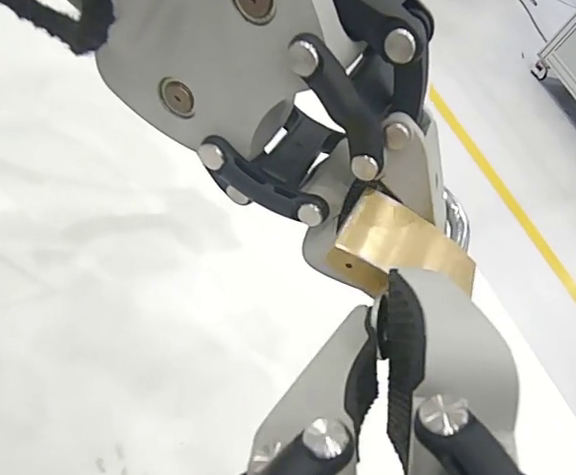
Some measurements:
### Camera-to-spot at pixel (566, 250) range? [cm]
199.6 cm.

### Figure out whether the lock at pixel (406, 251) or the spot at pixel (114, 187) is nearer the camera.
The lock at pixel (406, 251).

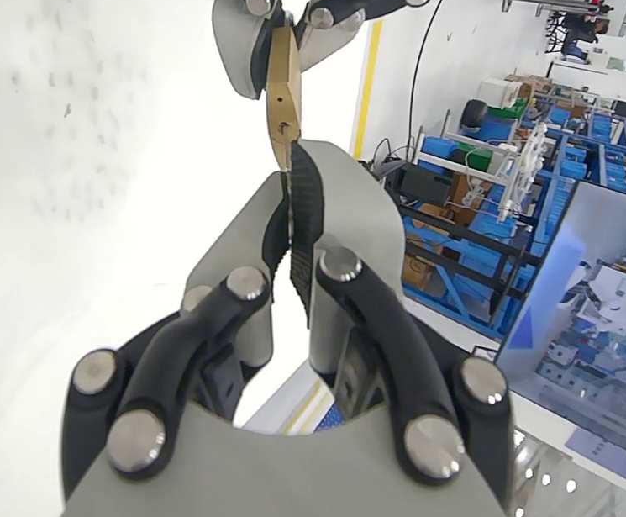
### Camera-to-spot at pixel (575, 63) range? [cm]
529.7 cm.

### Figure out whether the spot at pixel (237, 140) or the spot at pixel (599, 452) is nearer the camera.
The spot at pixel (237, 140).

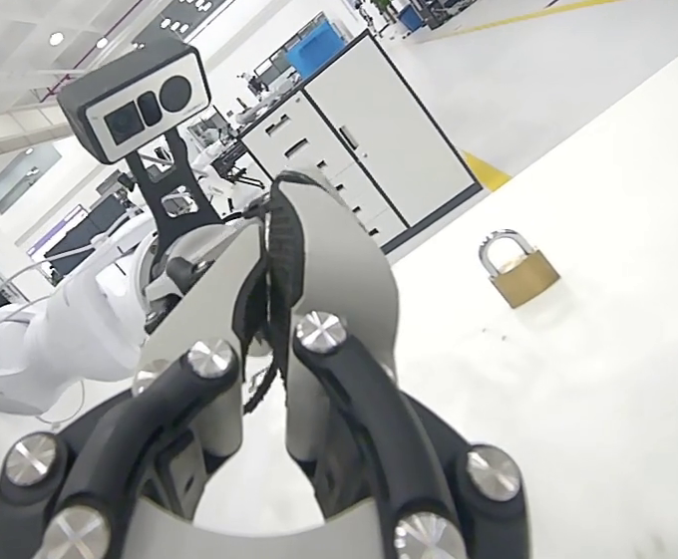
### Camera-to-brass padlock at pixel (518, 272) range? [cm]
41.7 cm.

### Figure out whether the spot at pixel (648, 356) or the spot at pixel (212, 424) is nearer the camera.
The spot at pixel (212, 424).

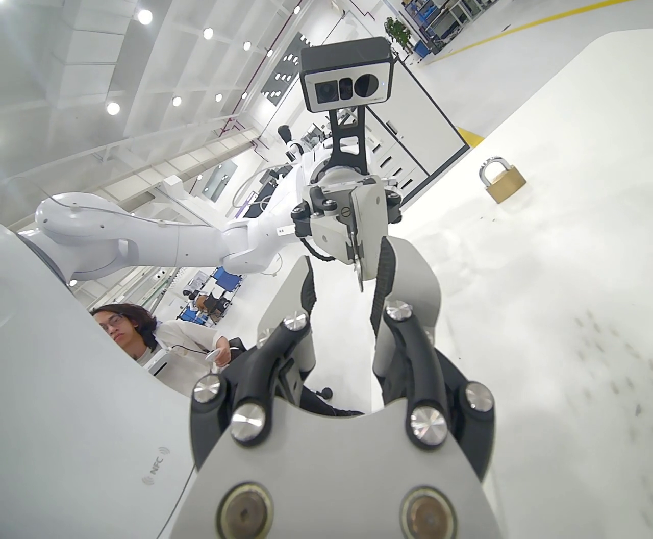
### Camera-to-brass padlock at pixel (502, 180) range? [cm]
33.3 cm.

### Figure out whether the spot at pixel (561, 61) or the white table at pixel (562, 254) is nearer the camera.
The white table at pixel (562, 254).

